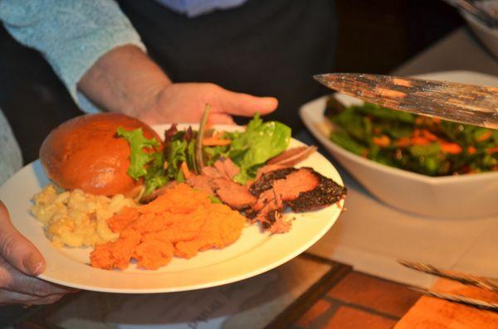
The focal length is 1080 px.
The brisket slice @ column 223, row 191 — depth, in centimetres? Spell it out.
Eighty-five centimetres.
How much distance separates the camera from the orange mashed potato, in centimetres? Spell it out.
Eighty centimetres.
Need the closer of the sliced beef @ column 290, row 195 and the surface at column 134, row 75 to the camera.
The sliced beef @ column 290, row 195.
